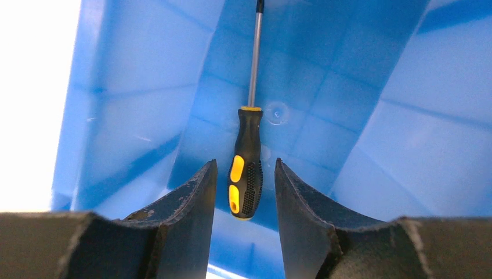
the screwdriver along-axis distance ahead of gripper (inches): 0.3
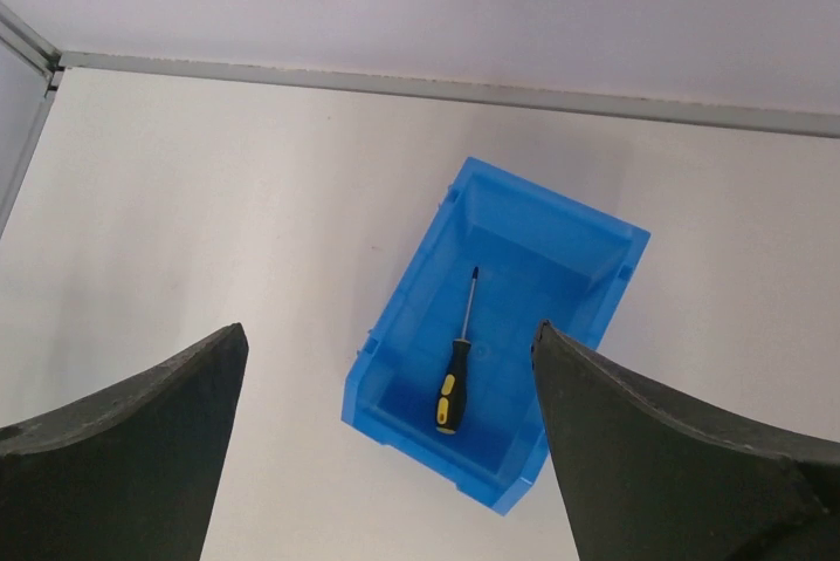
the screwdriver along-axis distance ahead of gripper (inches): 4.7
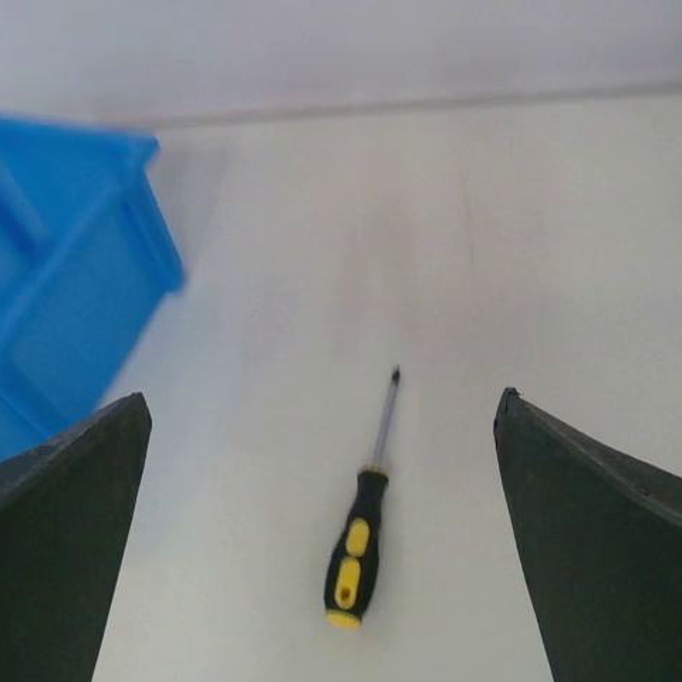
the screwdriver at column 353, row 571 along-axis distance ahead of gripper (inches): 0.8
